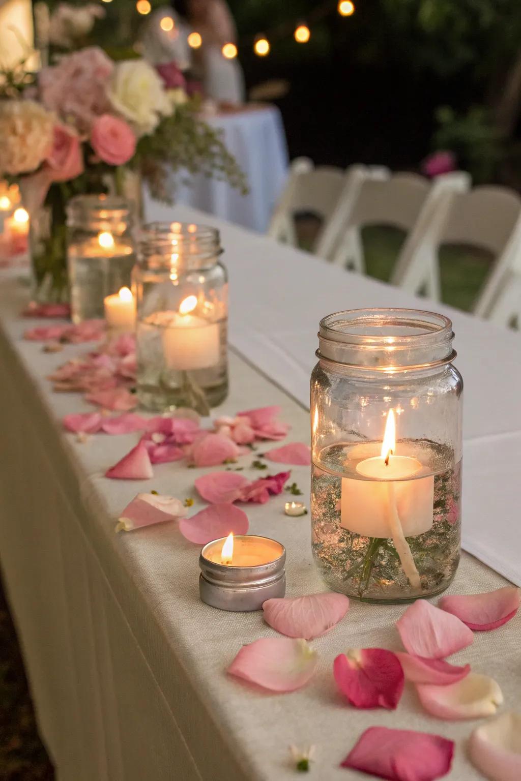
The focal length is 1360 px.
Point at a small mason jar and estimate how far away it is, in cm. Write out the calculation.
Location: (386, 454)
Edges: (386, 309), (386, 600)
Size in the image = 600 - 309 = 291 px
Real size ~ 13.5 cm
Depth = focal length * real size / size in the image = 1360 * 13.5 / 291 = 63.1 cm
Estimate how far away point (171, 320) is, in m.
0.885
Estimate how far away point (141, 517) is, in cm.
70.3
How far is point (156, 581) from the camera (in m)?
0.649
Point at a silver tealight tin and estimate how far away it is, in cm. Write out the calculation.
Location: (243, 575)
Edges: (199, 588), (285, 561)
Size in the image = sqrt((285 - 199)**2 + (588 - 561)**2) = 90 px
Real size ~ 4.1 cm
Depth = focal length * real size / size in the image = 1360 * 4.1 / 90 = 62.0 cm
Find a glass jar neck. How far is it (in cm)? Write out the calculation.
Location: (386, 339)
Edges: (319, 338), (451, 341)
Size in the image = sqrt((451 - 319)**2 + (341 - 338)**2) = 132 px
Real size ~ 6.1 cm
Depth = focal length * real size / size in the image = 1360 * 6.1 / 132 = 62.8 cm
